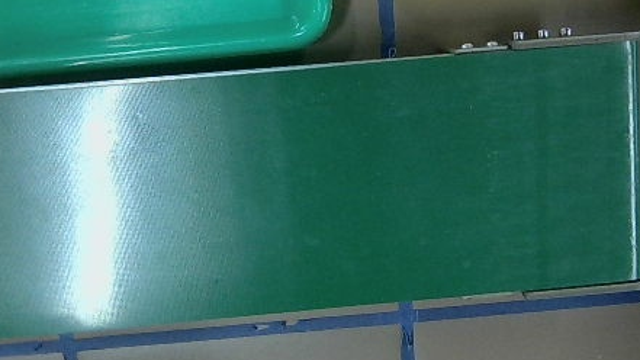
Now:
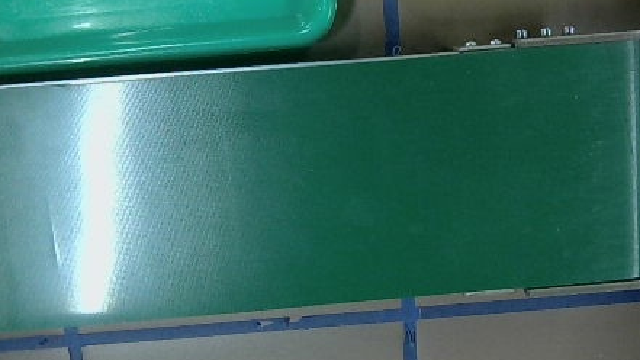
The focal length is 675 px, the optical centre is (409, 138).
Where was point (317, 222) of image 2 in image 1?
[314, 226]
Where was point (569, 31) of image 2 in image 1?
[566, 32]
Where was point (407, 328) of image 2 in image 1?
[404, 331]
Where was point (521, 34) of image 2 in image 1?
[518, 35]
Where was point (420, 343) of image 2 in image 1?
[417, 345]
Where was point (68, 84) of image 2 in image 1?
[61, 89]
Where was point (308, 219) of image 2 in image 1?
[305, 223]
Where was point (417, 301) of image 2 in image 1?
[414, 304]
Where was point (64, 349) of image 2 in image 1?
[59, 354]
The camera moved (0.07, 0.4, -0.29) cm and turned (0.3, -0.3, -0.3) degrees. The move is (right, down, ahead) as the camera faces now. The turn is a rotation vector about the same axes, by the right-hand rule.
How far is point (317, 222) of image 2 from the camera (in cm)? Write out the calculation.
In image 1: (314, 226)
Lens distortion: small
Without the rotation = (314, 226) rotated by (-0.3, 0.3, 0.3) degrees = (317, 229)
Parallax in y = 229 - 222 = 7 px, too small to triangulate
Depth by eye ~ 40.8 cm
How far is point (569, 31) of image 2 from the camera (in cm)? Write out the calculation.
In image 1: (566, 32)
Lens distortion: small
Without the rotation = (566, 32) rotated by (-0.3, 0.3, 0.3) degrees = (570, 36)
Parallax in y = 36 - 31 = 5 px, too small to triangulate
Depth by eye ~ 42.2 cm
